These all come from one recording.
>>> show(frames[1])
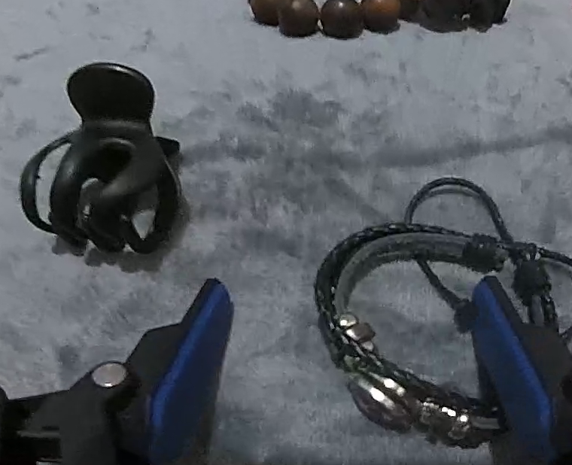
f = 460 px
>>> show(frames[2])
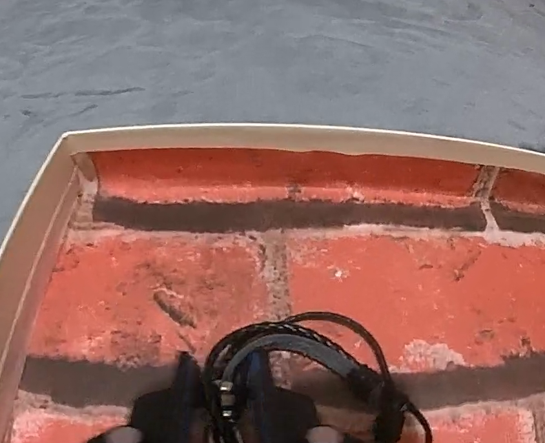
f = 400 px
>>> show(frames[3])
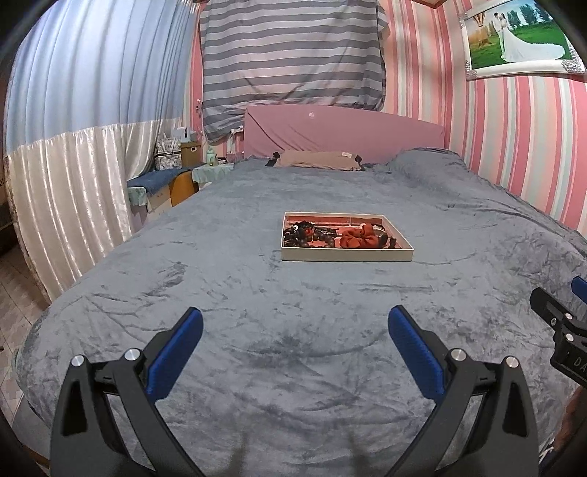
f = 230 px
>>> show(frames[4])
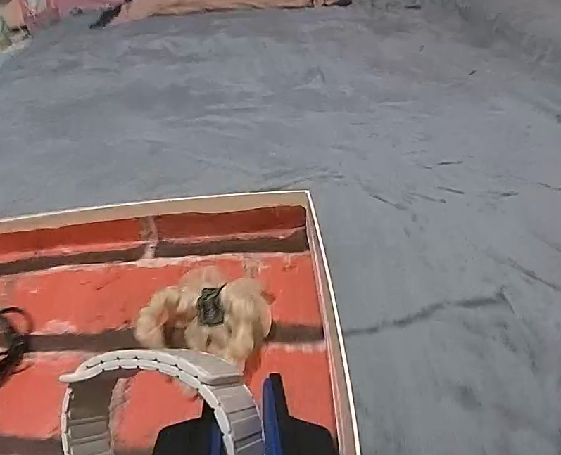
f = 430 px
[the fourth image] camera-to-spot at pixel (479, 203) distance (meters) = 0.357
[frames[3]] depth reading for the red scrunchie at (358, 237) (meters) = 0.565
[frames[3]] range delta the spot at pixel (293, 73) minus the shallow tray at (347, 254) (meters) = 1.160
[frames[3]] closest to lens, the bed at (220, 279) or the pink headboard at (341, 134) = bed
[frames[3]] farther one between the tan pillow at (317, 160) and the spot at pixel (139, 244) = tan pillow at (317, 160)
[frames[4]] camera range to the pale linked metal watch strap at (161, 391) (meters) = 0.217
